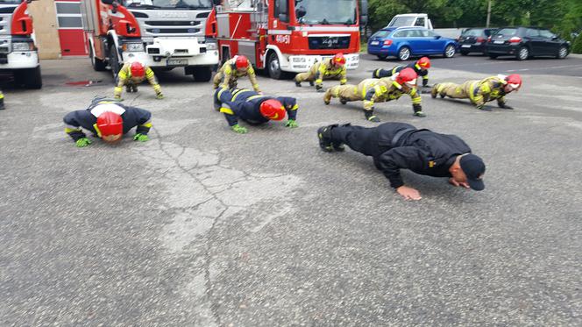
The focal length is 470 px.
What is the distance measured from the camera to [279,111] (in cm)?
663

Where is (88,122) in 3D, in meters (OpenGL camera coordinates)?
(-2.68, 0.55, -6.27)

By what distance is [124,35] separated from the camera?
11664 millimetres

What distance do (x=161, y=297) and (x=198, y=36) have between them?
33.9 ft

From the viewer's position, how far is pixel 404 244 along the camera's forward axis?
378 centimetres

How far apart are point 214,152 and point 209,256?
295 centimetres

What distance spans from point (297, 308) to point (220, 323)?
49cm

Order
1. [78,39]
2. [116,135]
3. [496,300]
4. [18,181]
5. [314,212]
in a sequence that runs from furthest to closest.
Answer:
[78,39], [116,135], [18,181], [314,212], [496,300]

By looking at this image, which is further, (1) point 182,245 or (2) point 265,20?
(2) point 265,20

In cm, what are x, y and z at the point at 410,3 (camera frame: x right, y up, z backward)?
(856, 1148, -3381)

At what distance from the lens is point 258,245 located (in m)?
3.75

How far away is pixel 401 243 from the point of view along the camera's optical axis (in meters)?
3.79

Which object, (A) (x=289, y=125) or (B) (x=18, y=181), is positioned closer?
(B) (x=18, y=181)

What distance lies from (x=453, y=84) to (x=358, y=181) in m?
6.44

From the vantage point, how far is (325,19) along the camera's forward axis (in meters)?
14.1

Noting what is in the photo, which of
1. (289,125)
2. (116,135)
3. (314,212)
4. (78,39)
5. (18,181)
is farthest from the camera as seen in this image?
(78,39)

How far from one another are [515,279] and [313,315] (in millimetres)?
1500

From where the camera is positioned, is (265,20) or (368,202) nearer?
(368,202)

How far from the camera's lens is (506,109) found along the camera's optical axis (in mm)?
9930

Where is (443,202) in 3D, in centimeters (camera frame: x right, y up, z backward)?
(151, -38, -465)

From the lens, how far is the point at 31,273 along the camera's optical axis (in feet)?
10.9

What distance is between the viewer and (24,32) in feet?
34.4

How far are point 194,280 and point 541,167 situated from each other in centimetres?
466
